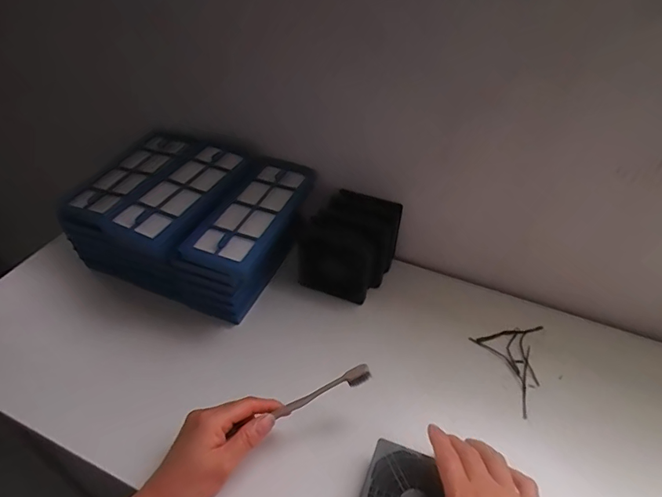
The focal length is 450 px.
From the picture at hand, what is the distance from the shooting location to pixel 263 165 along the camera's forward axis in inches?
24.30

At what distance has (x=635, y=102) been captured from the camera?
41.7cm

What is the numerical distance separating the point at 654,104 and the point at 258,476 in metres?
0.512

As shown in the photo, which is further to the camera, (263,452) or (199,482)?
(263,452)

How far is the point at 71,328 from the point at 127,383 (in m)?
0.106

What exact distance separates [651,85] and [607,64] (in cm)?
4.2

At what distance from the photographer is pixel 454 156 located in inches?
21.08

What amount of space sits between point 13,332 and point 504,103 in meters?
0.664

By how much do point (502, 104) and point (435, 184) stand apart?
12.0 cm

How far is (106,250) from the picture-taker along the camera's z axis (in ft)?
1.890

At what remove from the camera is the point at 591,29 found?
0.401 m

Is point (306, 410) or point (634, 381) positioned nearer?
point (306, 410)

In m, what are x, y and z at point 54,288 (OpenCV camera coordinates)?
(-0.379, 0.055, 0.616)

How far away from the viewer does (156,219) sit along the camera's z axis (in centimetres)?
52.3

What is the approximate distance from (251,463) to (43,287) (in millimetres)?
387

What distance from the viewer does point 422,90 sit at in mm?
493

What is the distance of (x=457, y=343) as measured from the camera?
0.551 m

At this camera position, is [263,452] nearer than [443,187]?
Yes

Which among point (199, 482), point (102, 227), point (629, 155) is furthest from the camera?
point (102, 227)

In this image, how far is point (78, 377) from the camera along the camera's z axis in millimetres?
618

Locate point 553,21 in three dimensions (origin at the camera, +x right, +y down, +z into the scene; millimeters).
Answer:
(205, -208, 412)

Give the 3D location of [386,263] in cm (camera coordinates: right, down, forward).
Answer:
(7.5, 2.0, 61.0)

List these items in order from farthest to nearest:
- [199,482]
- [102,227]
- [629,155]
[102,227]
[629,155]
[199,482]
